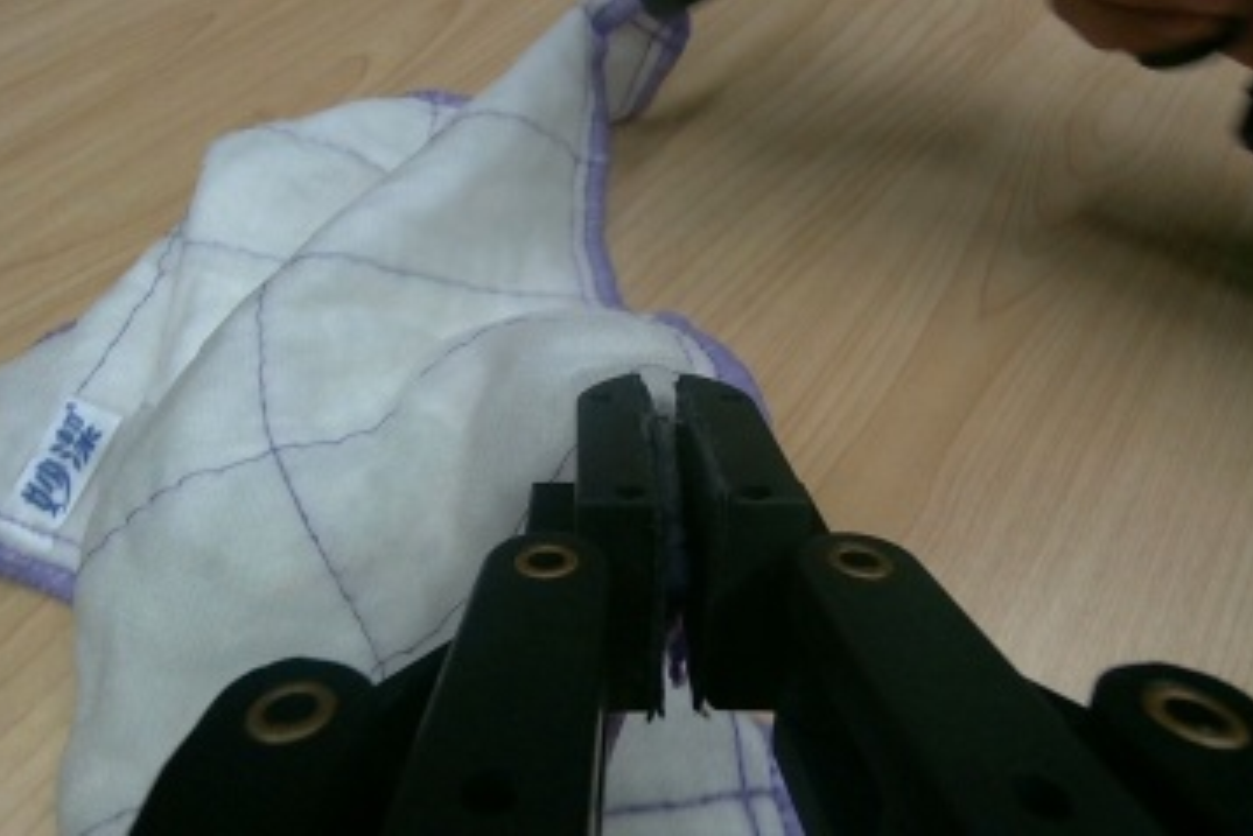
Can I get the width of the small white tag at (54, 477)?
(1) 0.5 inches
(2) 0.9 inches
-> (1)
